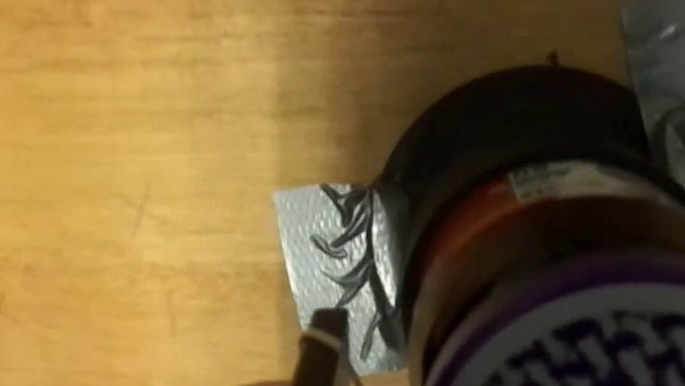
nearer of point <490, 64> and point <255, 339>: Point <490, 64>
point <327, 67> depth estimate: 0.234 metres
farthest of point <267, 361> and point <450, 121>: Point <267, 361>
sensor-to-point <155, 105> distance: 0.245 metres
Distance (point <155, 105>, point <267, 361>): 0.094 metres
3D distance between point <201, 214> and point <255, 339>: 0.048 metres
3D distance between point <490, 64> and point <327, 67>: 0.050 metres
